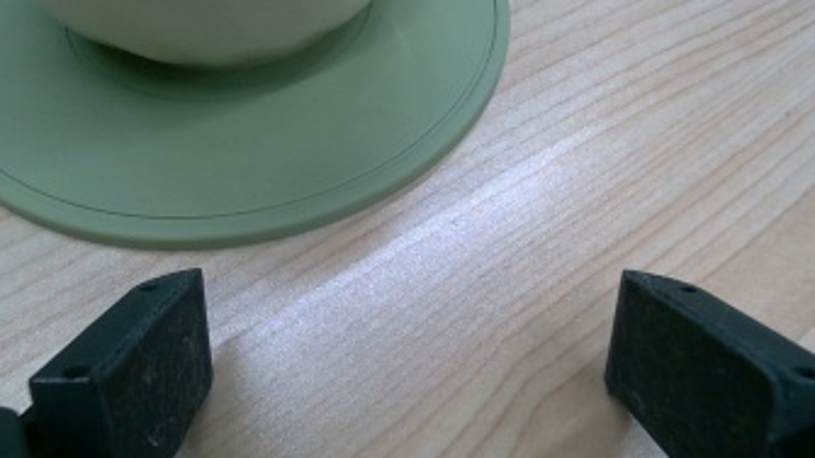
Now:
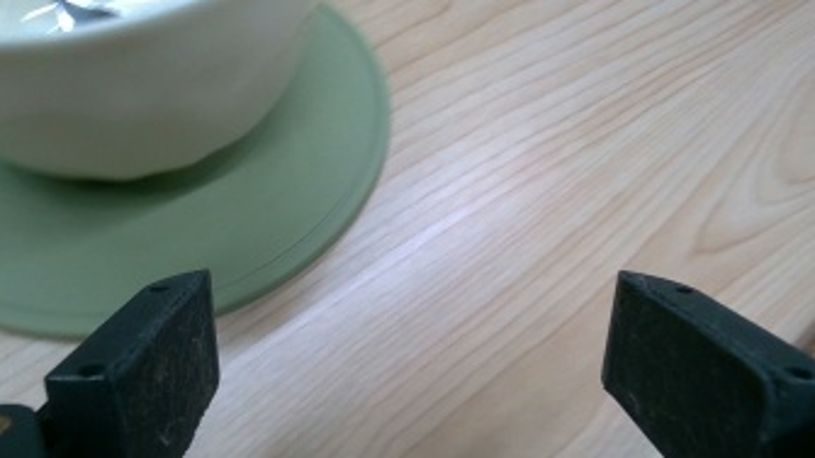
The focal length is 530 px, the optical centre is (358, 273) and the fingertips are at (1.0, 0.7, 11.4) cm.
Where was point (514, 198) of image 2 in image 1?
[659, 113]
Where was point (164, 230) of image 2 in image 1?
[249, 128]
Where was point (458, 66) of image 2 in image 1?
out of view
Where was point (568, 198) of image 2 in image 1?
[727, 114]
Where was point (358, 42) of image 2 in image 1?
out of view
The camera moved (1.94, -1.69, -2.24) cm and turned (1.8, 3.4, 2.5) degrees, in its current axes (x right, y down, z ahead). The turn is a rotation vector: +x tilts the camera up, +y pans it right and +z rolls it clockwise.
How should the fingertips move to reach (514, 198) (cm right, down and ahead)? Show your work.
Same point in image 1: (659, 113)
Lens distortion: small
With the camera's turn undone = (659, 113) rotated by (-1.8, -3.4, -2.5) degrees = (610, 124)
Shift in x = 610 - 514 = 96 px
Pixels from centre = 610 - 358 = 252 px
Depth = (focal length · move right - pixels from centre · move ahead) / shift = (530 · 1.94 - 252 · (-2.24)) / 96 = (1028.2 - (-564.48)) / 96 = 1592.68 / 96 = 16.6 cm
Right of the camera = (x - centre x) · depth / focal length = (514 - 358) · 16.6 / 530 = 4.9 cm
Down from the camera = (y - centre y) · depth / focal length = (198 - 273) · 16.6 / 530 = -2.3 cm
From the fingertips = (right, down, depth) - fingertips = (4.9, -2.3, 16.6) - (1.0, 0.7, 11.4) = (3.9, -3.0, 5.2) cm
Between the fingers? no
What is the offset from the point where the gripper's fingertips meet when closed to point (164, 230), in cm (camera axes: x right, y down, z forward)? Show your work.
Same point in image 1: (249, 128)
Lens distortion: small
With the camera's turn undone = (249, 128) rotated by (-1.8, -3.4, -2.5) degrees = (211, 149)
Shift in y = 149 - 230 = -81 px
Pixels from centre = 149 - 273 = -124 px
Depth = (focal length · move down - pixels from centre · move ahead) / shift = (530 · (-1.69) - (-124) · (-2.24)) / (-81) = (-895.7 - 277.76) / (-81) = -1173.46 / (-81) = 14.5 cm
Right of the camera = (x - centre x) · depth / focal length = (164 - 358) · 14.5 / 530 = -5.3 cm
Down from the camera = (y - centre y) · depth / focal length = (230 - 273) · 14.5 / 530 = -1.2 cm
From the fingertips = (right, down, depth) - fingertips = (-5.3, -1.2, 14.5) - (1.0, 0.7, 11.4) = (-6.3, -1.9, 3.1) cm
Between the fingers? no
